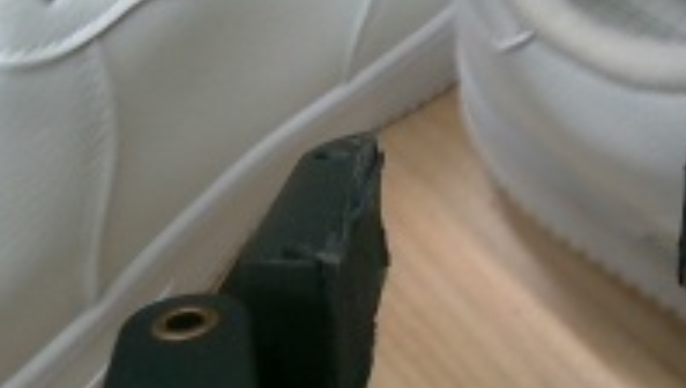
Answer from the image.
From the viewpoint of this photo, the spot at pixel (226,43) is 18 cm away.
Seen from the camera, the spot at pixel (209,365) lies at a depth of 7 cm.
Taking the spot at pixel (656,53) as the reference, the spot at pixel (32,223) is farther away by 5 cm.
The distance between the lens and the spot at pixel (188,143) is 18 cm.
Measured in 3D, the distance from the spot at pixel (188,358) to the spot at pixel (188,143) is 12 cm.
